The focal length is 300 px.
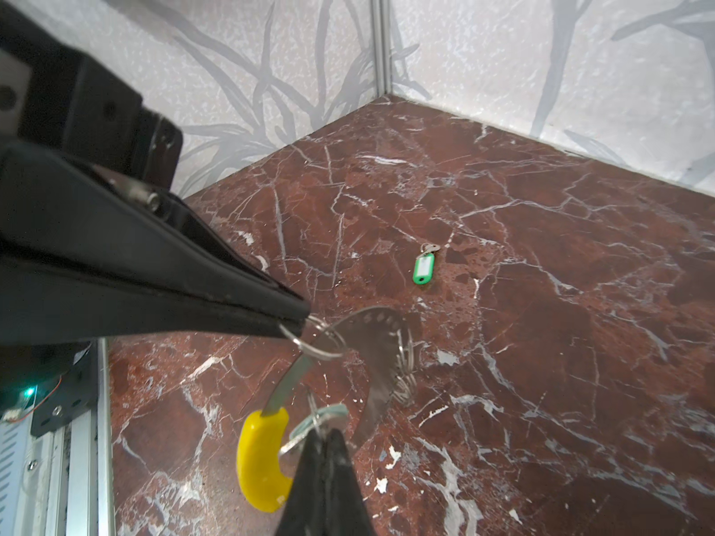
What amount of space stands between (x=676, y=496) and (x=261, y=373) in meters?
0.339

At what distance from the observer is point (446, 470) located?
255 mm

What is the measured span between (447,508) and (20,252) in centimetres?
28.9

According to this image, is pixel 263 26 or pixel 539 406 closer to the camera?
pixel 539 406

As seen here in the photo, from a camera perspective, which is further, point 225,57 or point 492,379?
point 225,57

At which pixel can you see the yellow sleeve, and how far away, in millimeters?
(260,459), 114 millimeters

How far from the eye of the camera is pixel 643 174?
0.446 meters

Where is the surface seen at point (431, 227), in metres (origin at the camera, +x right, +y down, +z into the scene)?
(0.100, -0.053, 0.438)

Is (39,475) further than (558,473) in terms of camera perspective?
Yes

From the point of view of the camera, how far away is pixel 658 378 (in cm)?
28.6

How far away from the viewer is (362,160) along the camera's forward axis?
57.7 cm

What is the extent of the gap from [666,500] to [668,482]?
1.2cm

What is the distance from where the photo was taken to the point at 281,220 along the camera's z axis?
49.8cm

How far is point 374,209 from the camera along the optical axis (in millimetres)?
479

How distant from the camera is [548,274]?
0.366m

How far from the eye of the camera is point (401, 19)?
2.209 ft

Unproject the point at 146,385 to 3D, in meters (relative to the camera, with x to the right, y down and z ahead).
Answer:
(-0.251, 0.131, 0.329)

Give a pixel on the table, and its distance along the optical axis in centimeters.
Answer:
(553, 325), 32.6 centimeters

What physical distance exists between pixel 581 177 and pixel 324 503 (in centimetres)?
53.0

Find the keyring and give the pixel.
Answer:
[424,267]
